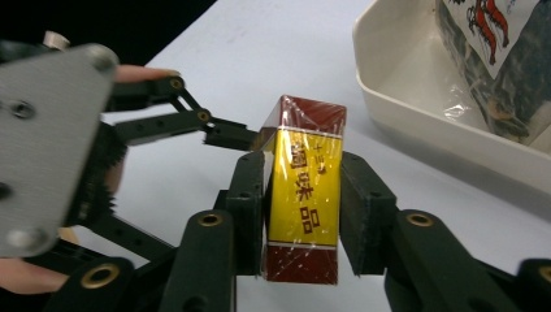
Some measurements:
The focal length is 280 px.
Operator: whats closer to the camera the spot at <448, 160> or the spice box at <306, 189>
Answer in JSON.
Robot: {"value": "spice box at <306, 189>"}
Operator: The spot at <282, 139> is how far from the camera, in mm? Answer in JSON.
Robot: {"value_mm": 92}
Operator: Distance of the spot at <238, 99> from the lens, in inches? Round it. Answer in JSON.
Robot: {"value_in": 14}
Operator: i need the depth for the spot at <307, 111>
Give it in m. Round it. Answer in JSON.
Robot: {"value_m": 0.10}
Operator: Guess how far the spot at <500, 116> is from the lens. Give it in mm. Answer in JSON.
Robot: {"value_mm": 182}
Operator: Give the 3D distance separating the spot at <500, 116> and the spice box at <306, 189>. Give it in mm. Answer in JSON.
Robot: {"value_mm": 169}
